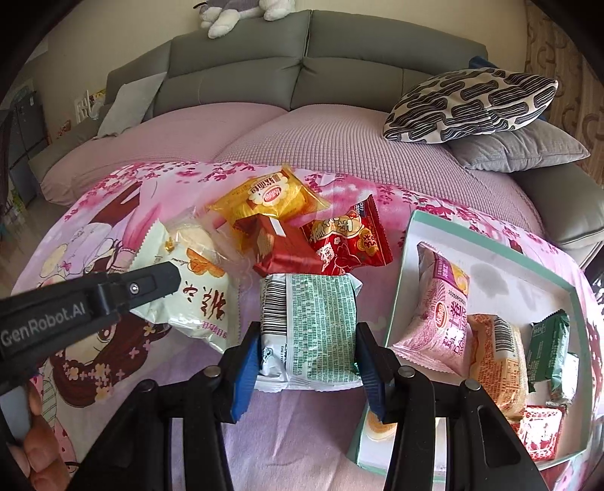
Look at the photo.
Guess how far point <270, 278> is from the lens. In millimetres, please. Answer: 127 mm
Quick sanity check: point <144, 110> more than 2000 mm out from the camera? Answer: no
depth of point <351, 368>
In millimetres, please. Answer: 102 mm
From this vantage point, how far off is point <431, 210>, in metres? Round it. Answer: 0.26 m
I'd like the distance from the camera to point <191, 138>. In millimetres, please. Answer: 486 mm
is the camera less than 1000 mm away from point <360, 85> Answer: yes
